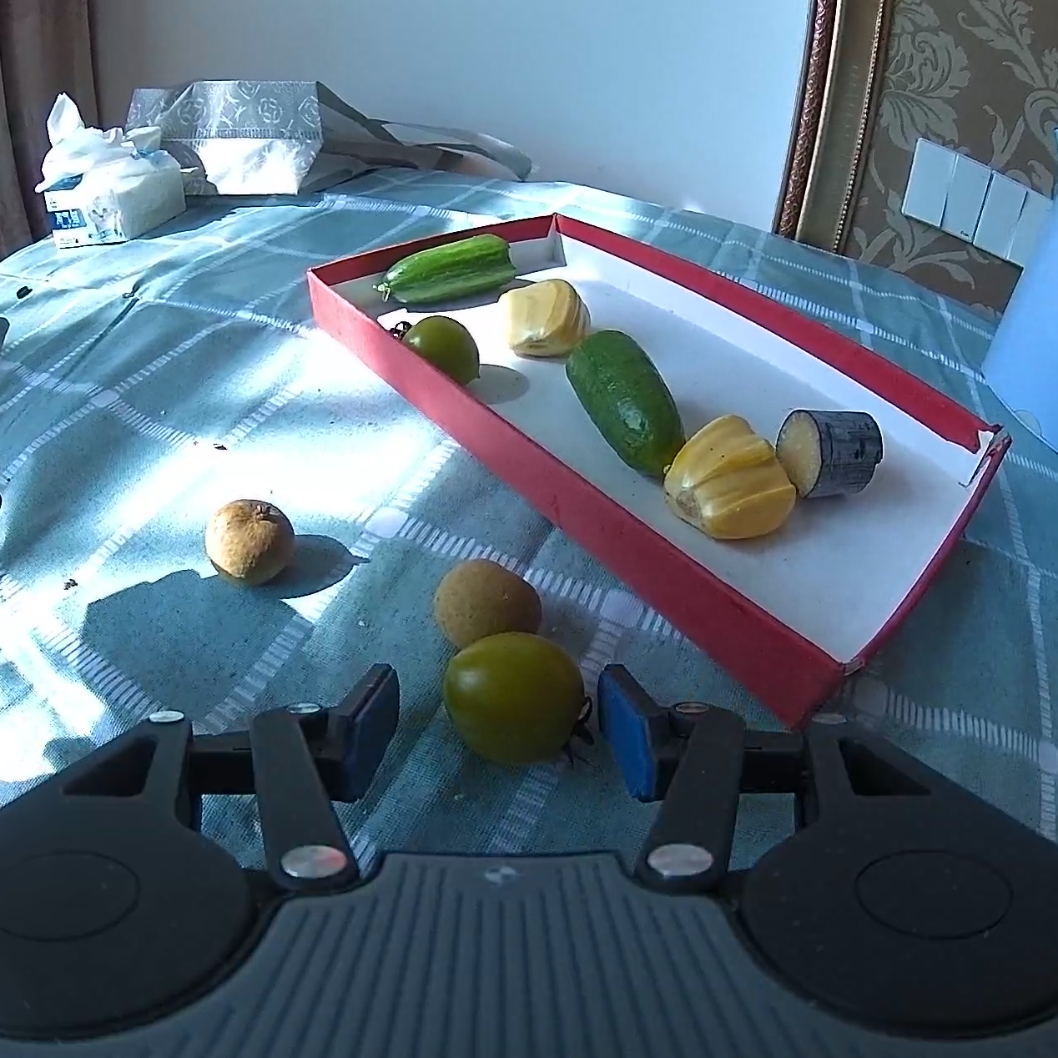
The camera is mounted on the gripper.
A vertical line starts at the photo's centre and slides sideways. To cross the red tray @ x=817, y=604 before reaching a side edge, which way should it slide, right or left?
Right.
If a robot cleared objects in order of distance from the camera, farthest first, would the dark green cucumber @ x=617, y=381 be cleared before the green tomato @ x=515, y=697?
Yes.
